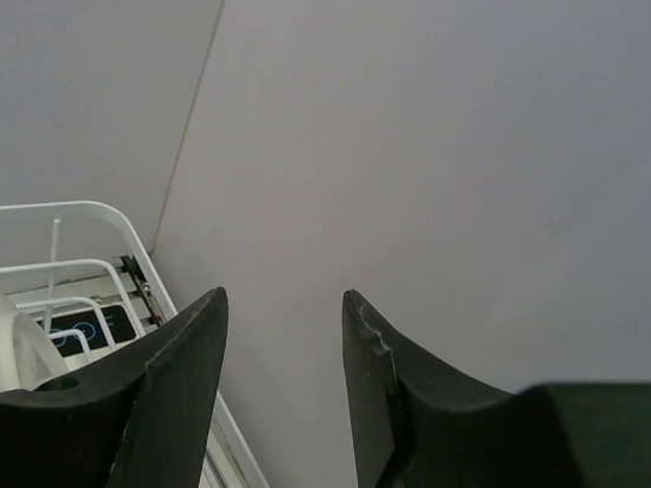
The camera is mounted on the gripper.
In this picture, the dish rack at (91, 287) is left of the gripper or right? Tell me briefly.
Left.
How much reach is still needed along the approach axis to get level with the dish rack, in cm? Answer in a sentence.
That'd be 12.2 centimetres.
